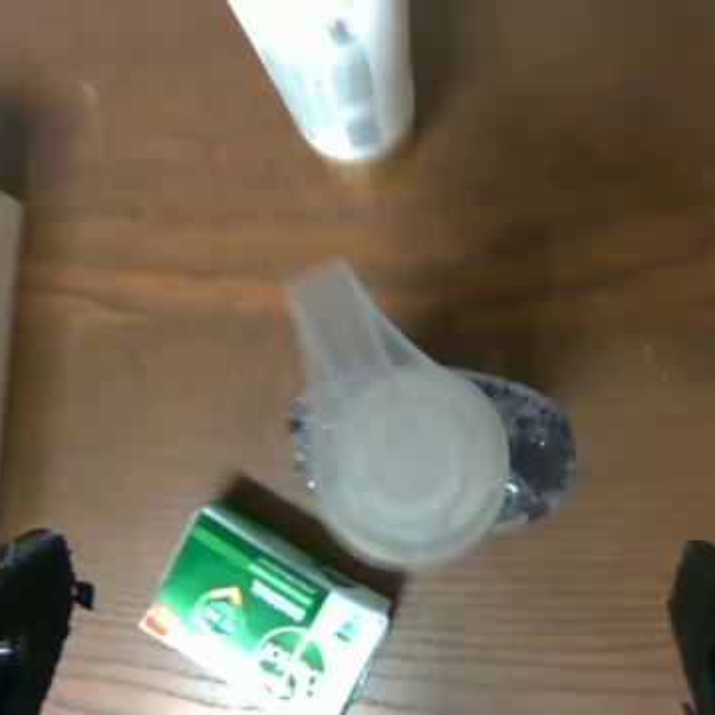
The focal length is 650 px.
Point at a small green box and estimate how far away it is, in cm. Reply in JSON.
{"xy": [257, 612], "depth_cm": 24.9}
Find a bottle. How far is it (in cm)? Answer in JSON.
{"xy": [332, 42], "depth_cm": 19.2}
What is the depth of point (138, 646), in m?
0.282
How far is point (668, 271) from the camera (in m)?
0.267
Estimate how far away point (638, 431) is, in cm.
26.2
